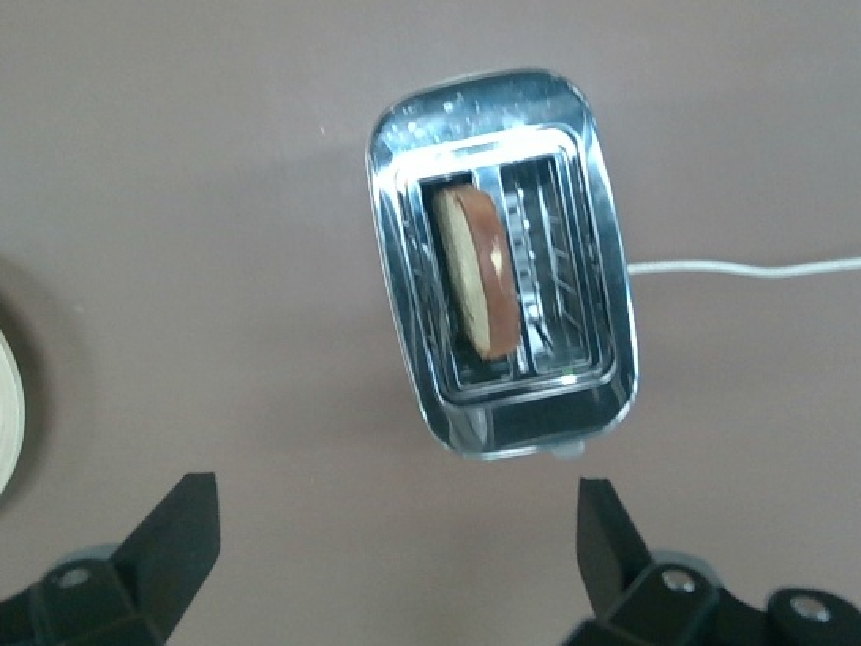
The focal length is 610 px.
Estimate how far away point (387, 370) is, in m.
0.593
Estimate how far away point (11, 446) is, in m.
0.570
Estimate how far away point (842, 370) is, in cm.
58.8
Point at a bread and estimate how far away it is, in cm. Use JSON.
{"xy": [474, 239], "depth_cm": 34.4}
